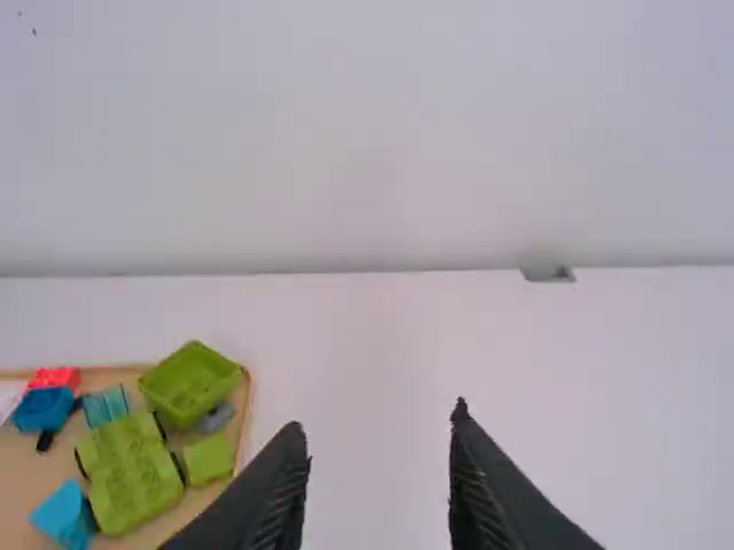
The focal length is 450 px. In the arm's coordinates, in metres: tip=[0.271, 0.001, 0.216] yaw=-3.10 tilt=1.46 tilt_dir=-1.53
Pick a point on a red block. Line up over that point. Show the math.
Red block: pixel (55, 378)
Going straight down, the gripper lands: below the picture
Gap right in the picture ≈ -0.298 m
Gap up in the picture ≈ 0.233 m
Picture right, in the arm's axes = (cos(yaw), sin(yaw)) = (cos(-3.10), sin(-3.10)) = (-0.999, -0.042)
Picture up, in the arm's axes = (-sin(yaw), cos(yaw)) = (0.042, -0.999)
Move = gap right × picture right + gap up × picture up = -0.298 × (-0.999, -0.042) + 0.233 × (0.042, -0.999) = (0.307, -0.220) m
New position = tip + move = (0.271, 0.001) + (0.307, -0.220) = (0.578, -0.219) m
Distance to move = √(0.307² + (-0.220)²) = 0.378 m
Lined up already (within 0.02 m)? 0.378 ≥ 0.02, so no
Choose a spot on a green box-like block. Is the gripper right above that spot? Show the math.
Green box-like block: pixel (193, 383)
Going straight down, the gripper lands: below the picture
Gap right in the picture ≈ -0.166 m
Gap up in the picture ≈ 0.223 m
Picture right, in the arm's axes = (cos(yaw), sin(yaw)) = (cos(-3.10), sin(-3.10)) = (-0.999, -0.042)
Picture up, in the arm's axes = (-sin(yaw), cos(yaw)) = (0.042, -0.999)
Move = gap right × picture right + gap up × picture up = -0.166 × (-0.999, -0.042) + 0.223 × (0.042, -0.999) = (0.175, -0.216) m
New position = tip + move = (0.271, 0.001) + (0.175, -0.216) = (0.446, -0.215) m
Distance to move = √(0.175² + (-0.216)²) = 0.278 m
Lined up (within 0.02 m)? 0.278 ≥ 0.02, so no
